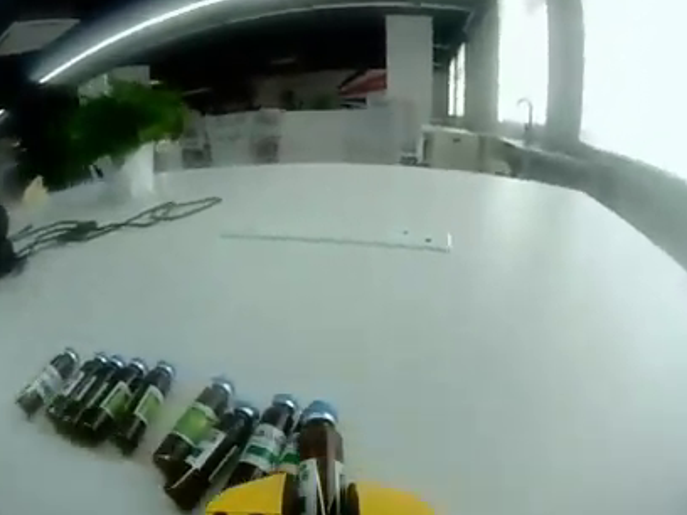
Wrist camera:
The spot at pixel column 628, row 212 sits 1130mm from the camera.
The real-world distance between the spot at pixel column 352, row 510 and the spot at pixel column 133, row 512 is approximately 132mm.
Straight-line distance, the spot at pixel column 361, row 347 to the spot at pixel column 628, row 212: 1497mm.
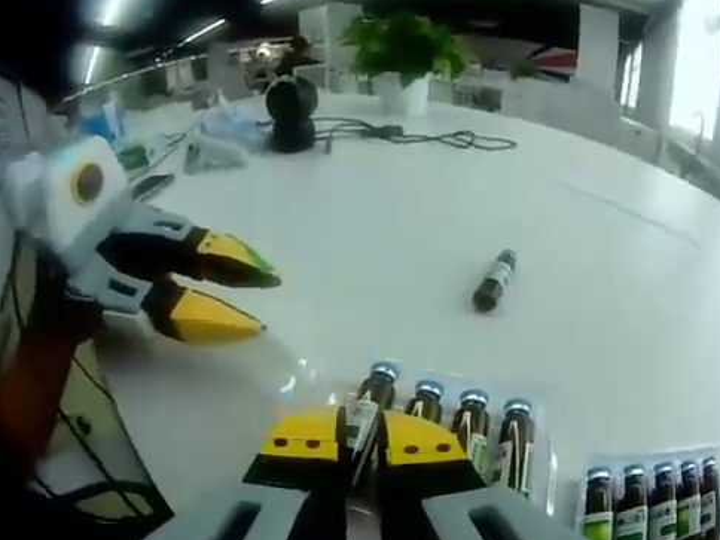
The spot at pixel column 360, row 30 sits 660mm from the camera.
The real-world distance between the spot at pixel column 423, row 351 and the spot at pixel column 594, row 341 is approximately 131mm.
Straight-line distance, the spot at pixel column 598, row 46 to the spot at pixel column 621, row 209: 4695mm.
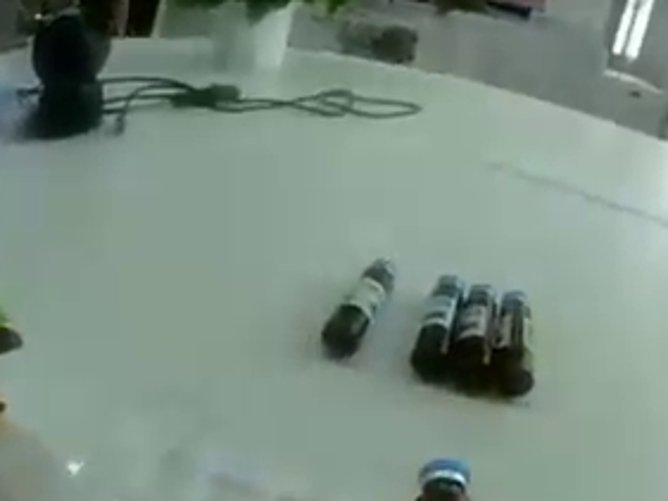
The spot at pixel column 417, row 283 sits 287mm from the camera.
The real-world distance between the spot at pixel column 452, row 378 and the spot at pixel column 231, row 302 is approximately 119mm.
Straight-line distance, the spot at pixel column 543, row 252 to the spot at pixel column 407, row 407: 195mm.
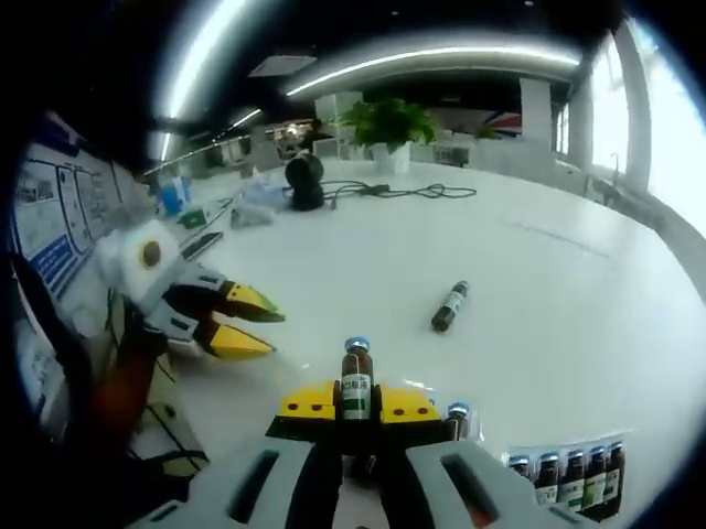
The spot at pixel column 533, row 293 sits 232mm from the camera.
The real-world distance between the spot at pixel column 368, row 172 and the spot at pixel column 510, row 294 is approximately 822mm.
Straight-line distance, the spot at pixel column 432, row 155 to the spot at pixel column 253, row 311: 3722mm.
